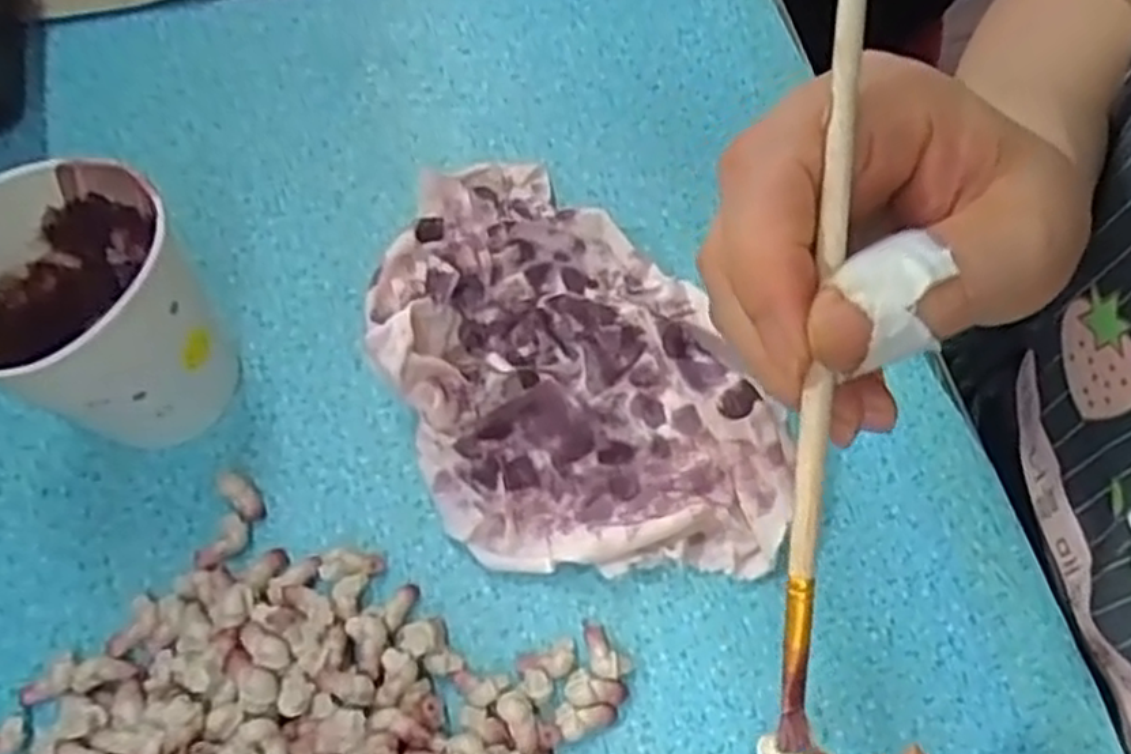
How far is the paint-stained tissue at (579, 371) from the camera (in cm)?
33.3
